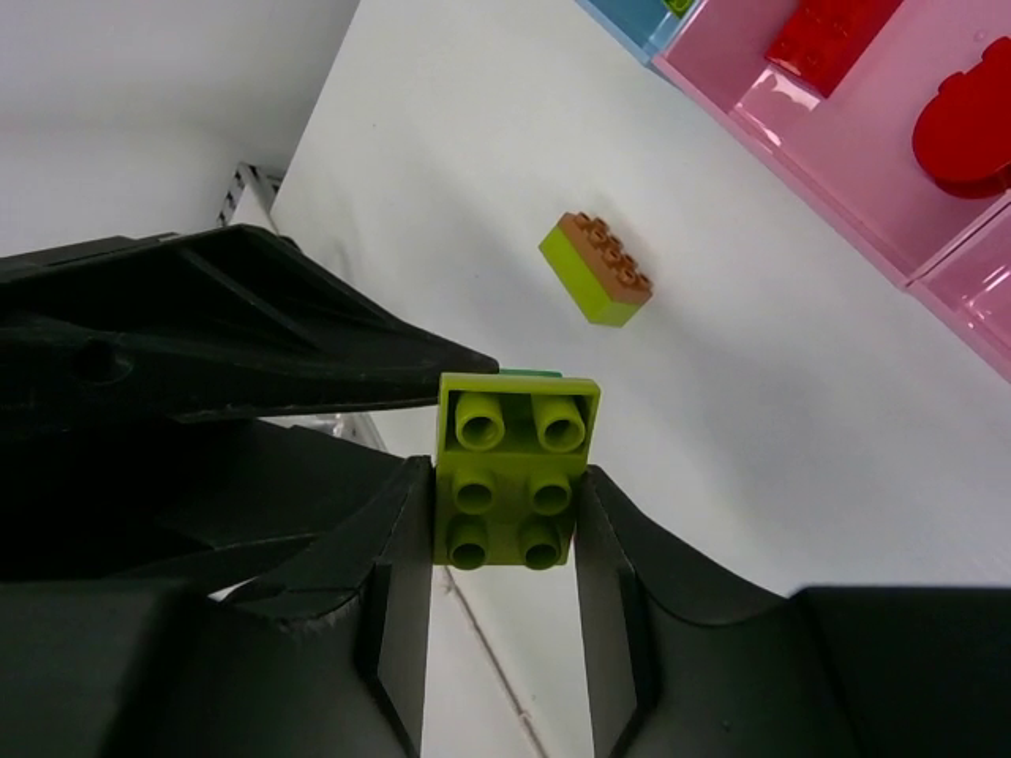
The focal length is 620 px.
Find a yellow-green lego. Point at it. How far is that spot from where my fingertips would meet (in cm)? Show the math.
Where the fingertips would meet: at (505, 477), depth ≈ 14.9 cm
Yellow-green lego: at (514, 433), depth ≈ 12.9 cm
Ahead = object depth − fingertip depth = 12.9 − 14.9 = -2.0 cm
Right of the fingertips ≈ 0.2 cm
Down from the fingertips ≈ -1.2 cm
Straight-line distance = √(ahead² + right² + down²) = √((-2.0)² + 0.2² + (-1.2)²) = 2.3 cm
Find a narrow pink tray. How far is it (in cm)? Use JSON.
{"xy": [841, 149], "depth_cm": 28.6}
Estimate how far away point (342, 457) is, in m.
0.17
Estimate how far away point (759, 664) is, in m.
0.05
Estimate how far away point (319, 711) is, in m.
0.06
